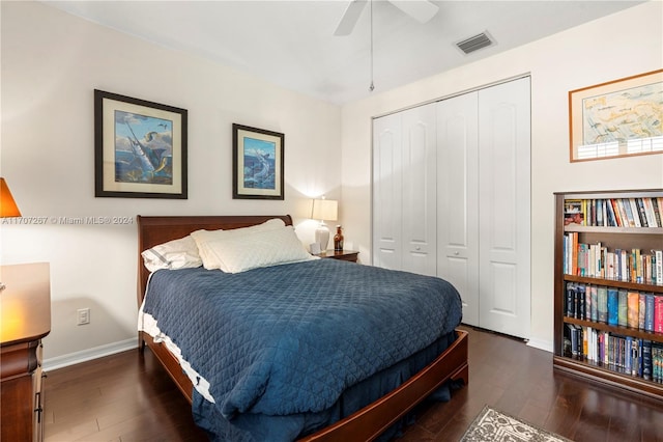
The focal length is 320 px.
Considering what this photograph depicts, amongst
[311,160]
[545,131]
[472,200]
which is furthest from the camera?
[311,160]

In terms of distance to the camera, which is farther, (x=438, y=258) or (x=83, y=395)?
(x=438, y=258)

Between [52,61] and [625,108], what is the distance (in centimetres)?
415

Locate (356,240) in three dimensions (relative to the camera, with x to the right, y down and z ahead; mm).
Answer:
(339, 256, 4234)

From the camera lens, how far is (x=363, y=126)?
13.6 feet

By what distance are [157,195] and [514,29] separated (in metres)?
3.27

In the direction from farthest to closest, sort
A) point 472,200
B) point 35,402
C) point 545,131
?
point 472,200
point 545,131
point 35,402

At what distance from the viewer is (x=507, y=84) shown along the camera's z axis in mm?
2908

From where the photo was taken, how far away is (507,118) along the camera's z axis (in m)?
2.91

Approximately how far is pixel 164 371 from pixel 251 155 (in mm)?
2142

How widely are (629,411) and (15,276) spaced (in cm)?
350

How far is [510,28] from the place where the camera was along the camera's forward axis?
2539 mm

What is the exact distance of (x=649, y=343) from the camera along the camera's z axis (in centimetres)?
206

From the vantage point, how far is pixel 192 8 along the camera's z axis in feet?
7.59

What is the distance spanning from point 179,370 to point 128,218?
1457 mm

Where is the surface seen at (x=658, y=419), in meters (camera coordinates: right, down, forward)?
(1.81, 1.10, 1.75)

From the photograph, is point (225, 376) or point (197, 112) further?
point (197, 112)

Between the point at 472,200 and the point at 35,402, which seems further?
the point at 472,200

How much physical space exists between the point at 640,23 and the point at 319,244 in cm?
324

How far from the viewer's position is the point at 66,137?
92.4 inches

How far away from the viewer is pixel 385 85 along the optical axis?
144 inches

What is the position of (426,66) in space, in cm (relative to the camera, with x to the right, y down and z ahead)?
(95, -155, 319)

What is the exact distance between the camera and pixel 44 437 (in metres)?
1.60
